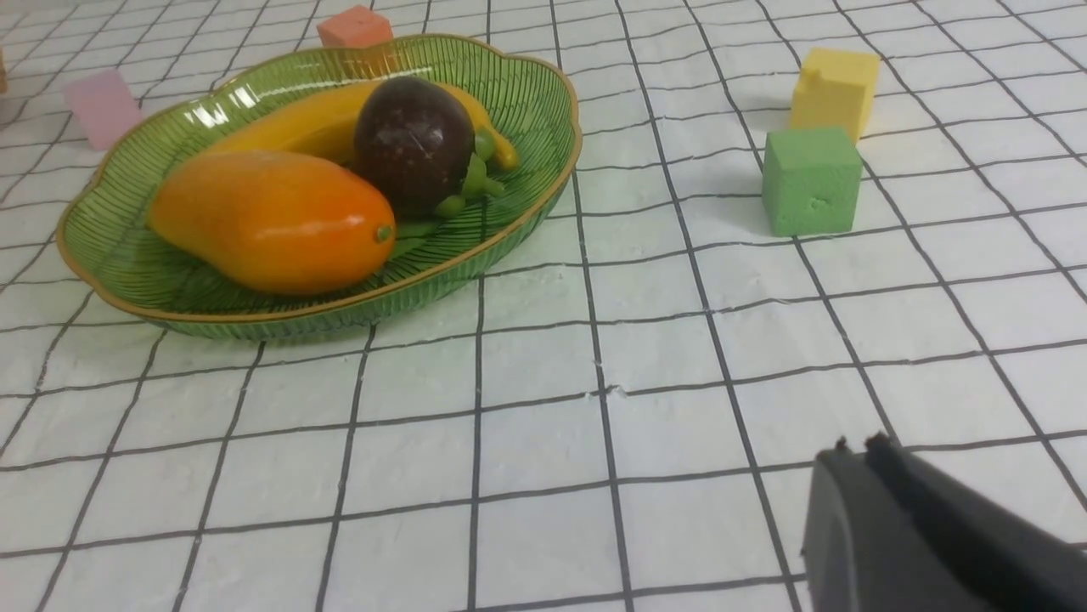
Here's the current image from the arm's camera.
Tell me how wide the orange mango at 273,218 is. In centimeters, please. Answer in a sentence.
To grasp the orange mango at 273,218, the gripper must open about 5.9cm.
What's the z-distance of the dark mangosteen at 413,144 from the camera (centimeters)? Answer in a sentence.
The distance between the lens and the dark mangosteen at 413,144 is 34.9cm.
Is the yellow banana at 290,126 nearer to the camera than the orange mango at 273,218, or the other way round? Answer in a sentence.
Between the yellow banana at 290,126 and the orange mango at 273,218, the nearer to the camera turns out to be the orange mango.
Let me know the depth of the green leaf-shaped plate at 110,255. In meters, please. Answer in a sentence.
The distance between the lens and the green leaf-shaped plate at 110,255 is 0.362m.
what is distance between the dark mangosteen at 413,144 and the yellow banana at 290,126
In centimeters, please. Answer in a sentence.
The dark mangosteen at 413,144 and the yellow banana at 290,126 are 8.1cm apart.
